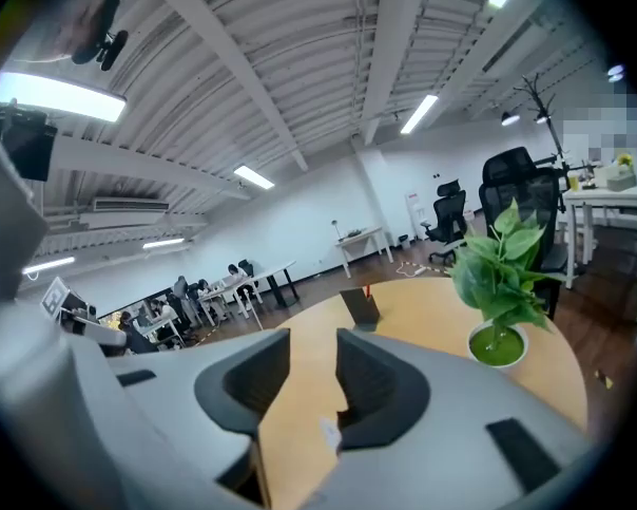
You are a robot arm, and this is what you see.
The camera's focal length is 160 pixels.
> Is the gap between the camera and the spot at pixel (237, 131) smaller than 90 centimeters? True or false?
False
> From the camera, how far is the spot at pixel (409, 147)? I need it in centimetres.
337
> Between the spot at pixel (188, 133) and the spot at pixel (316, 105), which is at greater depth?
spot at pixel (316, 105)
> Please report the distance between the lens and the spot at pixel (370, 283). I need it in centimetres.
258
